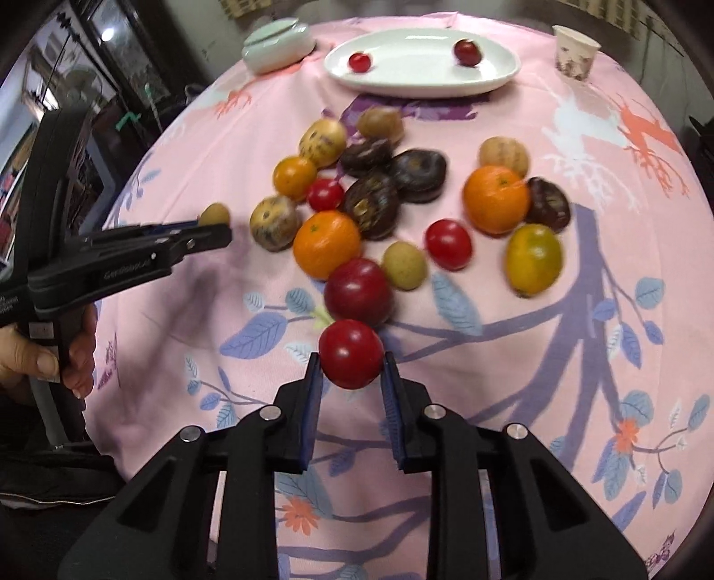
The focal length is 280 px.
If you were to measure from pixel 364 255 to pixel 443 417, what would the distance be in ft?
0.435

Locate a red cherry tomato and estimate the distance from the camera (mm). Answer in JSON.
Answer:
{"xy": [351, 354], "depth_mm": 111}

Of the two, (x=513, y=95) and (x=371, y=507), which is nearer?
(x=371, y=507)

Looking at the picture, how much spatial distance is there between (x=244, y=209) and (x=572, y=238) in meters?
0.280

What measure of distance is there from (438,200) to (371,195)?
0.178 feet

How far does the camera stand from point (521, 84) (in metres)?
0.222

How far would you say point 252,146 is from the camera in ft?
0.891

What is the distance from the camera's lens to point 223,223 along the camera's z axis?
0.177 m

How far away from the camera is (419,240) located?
18.1cm

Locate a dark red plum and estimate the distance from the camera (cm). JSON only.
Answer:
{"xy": [358, 292], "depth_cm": 14.4}

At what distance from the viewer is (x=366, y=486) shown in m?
0.130

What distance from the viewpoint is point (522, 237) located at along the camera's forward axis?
135 millimetres

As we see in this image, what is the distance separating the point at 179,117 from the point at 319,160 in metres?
0.424

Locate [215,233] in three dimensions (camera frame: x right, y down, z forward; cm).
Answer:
(-9.6, -4.0, 17.0)

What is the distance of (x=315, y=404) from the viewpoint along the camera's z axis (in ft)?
0.310

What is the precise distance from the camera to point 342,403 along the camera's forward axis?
155 millimetres

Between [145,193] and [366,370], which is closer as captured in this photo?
[366,370]

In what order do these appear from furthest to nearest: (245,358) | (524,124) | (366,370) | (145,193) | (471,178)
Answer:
1. (145,193)
2. (524,124)
3. (245,358)
4. (471,178)
5. (366,370)

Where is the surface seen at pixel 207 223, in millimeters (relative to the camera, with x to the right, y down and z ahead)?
(-110, -51, 181)
